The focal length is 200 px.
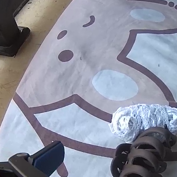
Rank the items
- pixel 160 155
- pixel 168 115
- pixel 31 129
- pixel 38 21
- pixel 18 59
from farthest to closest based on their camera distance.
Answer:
pixel 38 21 → pixel 18 59 → pixel 31 129 → pixel 168 115 → pixel 160 155

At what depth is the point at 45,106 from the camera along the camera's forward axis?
0.27 metres

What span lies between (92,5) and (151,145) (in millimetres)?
302

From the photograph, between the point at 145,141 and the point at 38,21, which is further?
the point at 38,21

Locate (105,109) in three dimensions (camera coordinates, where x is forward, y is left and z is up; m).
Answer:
(0.251, -0.022, -0.027)

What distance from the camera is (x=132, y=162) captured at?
170 millimetres

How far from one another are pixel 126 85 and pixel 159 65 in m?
0.06

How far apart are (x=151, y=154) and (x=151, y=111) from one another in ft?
0.18

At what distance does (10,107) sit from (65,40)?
14.0 centimetres

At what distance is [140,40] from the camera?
0.31 m

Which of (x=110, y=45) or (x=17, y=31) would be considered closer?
(x=110, y=45)

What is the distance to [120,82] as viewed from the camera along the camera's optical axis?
26.9cm

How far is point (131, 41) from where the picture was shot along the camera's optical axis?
30.6cm

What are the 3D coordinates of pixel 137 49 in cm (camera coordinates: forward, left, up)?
(29.6, -7.5, 6.2)

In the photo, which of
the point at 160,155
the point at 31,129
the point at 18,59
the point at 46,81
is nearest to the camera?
the point at 160,155

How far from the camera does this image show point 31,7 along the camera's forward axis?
48.4 centimetres

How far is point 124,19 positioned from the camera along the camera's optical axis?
1.103 ft

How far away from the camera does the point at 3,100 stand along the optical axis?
34.2cm

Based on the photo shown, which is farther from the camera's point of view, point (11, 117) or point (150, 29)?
point (150, 29)

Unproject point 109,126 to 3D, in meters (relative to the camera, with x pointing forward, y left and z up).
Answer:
(0.238, -0.025, -0.047)

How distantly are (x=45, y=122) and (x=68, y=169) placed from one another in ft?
0.23

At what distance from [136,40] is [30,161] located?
0.865 ft

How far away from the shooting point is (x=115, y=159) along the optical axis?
18.3cm
